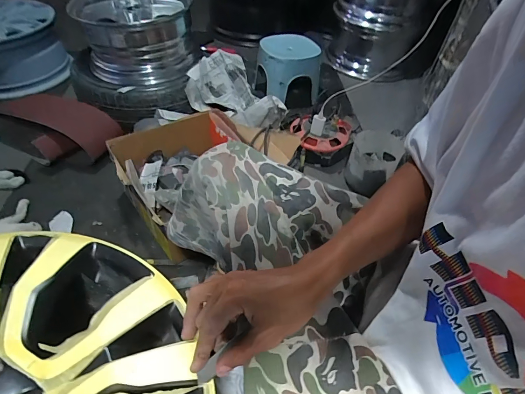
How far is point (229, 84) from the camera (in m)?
1.127
